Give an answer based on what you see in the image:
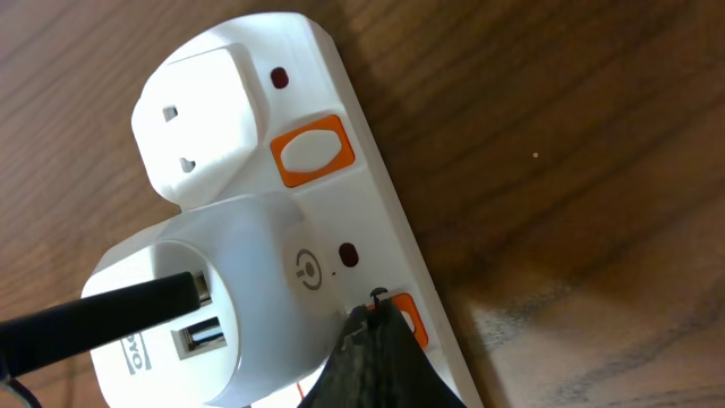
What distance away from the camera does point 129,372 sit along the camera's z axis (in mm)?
88

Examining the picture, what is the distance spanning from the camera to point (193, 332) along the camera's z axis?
0.263ft

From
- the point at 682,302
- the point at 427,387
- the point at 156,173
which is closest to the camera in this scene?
the point at 427,387

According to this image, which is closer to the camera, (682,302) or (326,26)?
(682,302)

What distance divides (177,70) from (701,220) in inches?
5.93

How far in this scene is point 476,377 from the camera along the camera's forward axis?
113mm

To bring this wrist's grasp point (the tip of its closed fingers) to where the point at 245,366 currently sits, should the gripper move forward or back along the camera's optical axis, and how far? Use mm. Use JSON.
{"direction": "back", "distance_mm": 19}

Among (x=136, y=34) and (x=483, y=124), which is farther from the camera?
(x=136, y=34)

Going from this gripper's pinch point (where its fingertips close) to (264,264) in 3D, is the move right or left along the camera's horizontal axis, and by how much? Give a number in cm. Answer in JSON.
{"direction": "left", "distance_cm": 2.0}

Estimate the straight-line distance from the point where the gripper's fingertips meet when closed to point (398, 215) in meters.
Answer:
0.037

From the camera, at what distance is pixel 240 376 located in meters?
0.076

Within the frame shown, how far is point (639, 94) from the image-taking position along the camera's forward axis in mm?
93

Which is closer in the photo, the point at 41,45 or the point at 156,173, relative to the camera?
the point at 156,173

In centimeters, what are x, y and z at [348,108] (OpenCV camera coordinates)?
(-0.3, -2.7, 10.8)

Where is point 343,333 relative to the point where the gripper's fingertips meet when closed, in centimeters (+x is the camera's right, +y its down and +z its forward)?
(-0.3, -0.7, -1.6)

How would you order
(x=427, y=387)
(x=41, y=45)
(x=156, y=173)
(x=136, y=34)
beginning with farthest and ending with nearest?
(x=41, y=45) > (x=136, y=34) > (x=156, y=173) > (x=427, y=387)

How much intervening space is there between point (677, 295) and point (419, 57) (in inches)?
3.73

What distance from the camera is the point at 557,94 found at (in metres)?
0.100

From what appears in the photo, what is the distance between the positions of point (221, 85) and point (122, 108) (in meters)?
0.089

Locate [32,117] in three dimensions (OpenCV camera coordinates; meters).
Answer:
(-0.173, -0.045, 0.192)

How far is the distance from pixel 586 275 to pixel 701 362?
0.032 m

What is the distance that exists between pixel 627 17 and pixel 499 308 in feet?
0.278

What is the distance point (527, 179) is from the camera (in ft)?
0.341

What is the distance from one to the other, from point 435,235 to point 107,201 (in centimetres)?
15.6

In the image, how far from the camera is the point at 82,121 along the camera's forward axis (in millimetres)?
177

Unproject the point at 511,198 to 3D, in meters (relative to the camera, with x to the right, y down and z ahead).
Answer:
(0.044, -0.001, 0.106)

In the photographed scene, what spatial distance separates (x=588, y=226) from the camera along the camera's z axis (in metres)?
0.099
